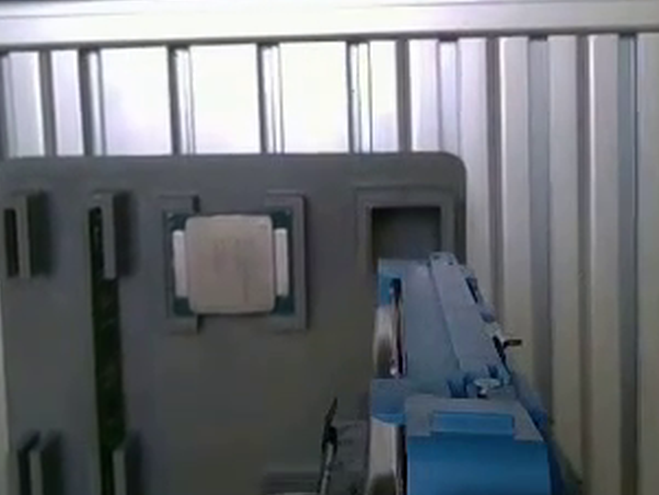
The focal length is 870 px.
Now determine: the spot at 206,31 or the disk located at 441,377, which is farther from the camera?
The spot at 206,31.

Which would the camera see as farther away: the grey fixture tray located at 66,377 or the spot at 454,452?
The grey fixture tray located at 66,377.

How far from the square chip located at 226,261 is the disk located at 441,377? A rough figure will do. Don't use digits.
Twenty-two centimetres.

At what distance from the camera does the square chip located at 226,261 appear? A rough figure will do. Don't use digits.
Thirty-seven centimetres.

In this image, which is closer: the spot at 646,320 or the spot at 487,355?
The spot at 487,355.

